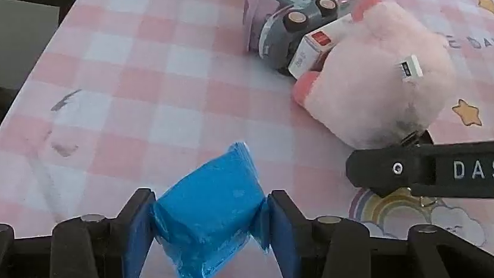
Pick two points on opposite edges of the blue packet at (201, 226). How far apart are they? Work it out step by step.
True span ≈ 3.7 cm
Opposite edges: (164, 250), (261, 189)
Apparent span = √((261 − 164)² + (250 − 189)²) = 115 px
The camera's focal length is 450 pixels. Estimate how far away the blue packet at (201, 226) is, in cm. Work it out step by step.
Distance from the camera = focal length × true span / apparent span = 450 × 3.7 / 115 = 14.5 cm
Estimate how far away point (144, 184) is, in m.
0.220
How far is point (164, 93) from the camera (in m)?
0.263
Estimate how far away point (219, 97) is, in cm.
26.7
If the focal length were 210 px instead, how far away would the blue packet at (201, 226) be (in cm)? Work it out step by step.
Distance from the camera = focal length × true span / apparent span = 210 × 3.7 / 115 = 6.8 cm
